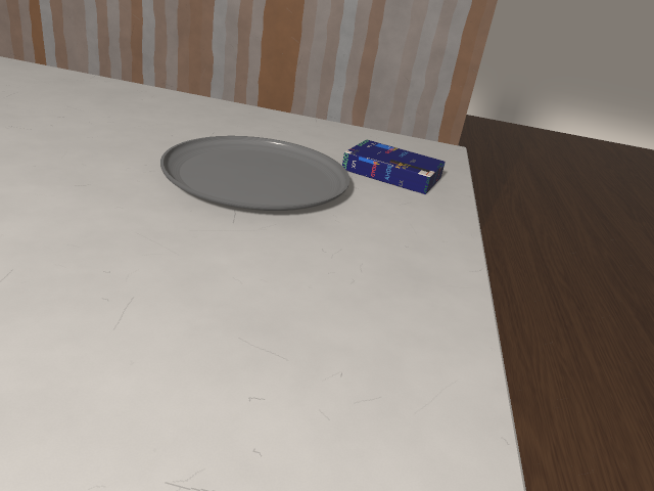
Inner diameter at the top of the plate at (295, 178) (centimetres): 19.3
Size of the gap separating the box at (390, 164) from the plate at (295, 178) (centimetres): 1.4
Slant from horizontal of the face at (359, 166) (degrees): 90
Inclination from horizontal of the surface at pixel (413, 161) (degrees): 0
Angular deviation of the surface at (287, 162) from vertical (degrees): 90
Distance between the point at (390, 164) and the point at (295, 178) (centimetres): 11.3
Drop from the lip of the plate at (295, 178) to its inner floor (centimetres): 1.1
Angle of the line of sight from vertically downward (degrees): 62
